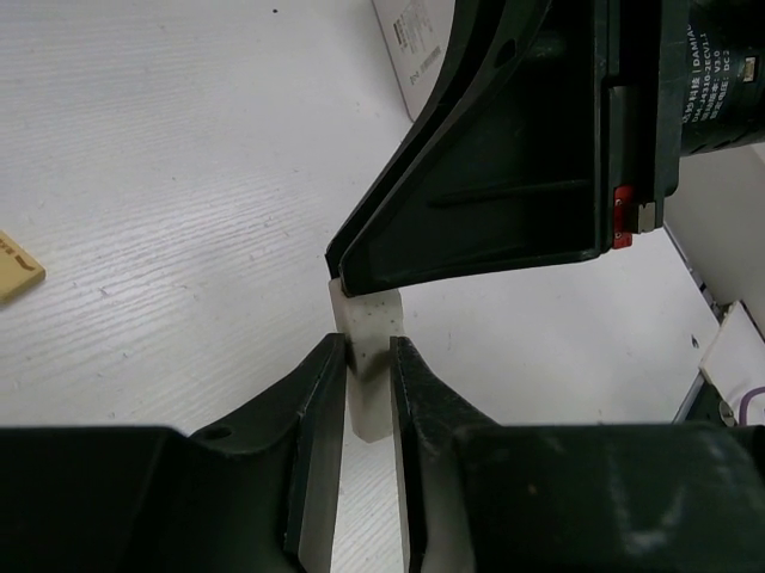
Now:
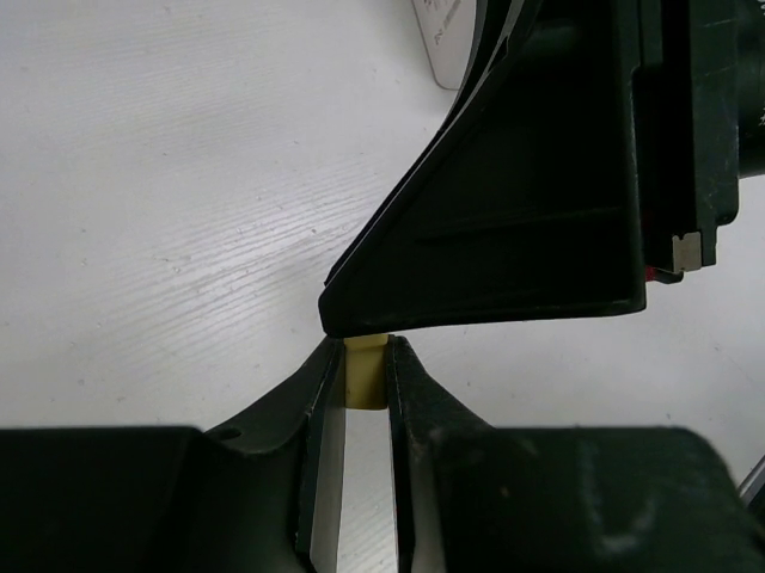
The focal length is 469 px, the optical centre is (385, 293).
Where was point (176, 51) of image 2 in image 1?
[175, 73]
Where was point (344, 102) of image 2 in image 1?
[334, 133]
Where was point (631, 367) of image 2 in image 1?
[572, 373]
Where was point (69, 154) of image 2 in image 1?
[77, 175]
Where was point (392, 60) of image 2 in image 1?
[372, 95]
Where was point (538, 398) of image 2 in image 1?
[507, 403]
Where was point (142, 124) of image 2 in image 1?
[149, 147]
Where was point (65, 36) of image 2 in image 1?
[60, 48]
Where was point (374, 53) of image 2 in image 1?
[356, 87]
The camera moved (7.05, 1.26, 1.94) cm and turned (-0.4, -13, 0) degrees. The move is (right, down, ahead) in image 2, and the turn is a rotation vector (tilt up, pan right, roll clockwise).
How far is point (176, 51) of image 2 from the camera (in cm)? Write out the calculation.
In image 1: (175, 73)
Lens distortion: small
Corrected for the turn = (175, 73) rotated by (0.4, 13, 0) degrees = (292, 85)
Shift in x = 292 - 176 = 116 px
Pixels from centre = 292 - 385 = -93 px
Depth = (focal length * move right - pixels from centre * move ahead) / shift = (469 * 7.05 - (-93) * 1.94) / 116 = (3306.45 - (-180.42)) / 116 = 3486.87 / 116 = 30.1 cm
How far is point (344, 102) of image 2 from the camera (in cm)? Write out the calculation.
In image 1: (334, 133)
Lens distortion: small
Corrected for the turn = (334, 133) rotated by (0.4, 13, 0) degrees = (441, 129)
Shift in x = 441 - 344 = 97 px
Pixels from centre = 441 - 385 = 56 px
Depth = (focal length * move right - pixels from centre * move ahead) / shift = (469 * 7.05 - 56 * 1.94) / 97 = (3306.45 - 108.64) / 97 = 3197.81 / 97 = 33.0 cm
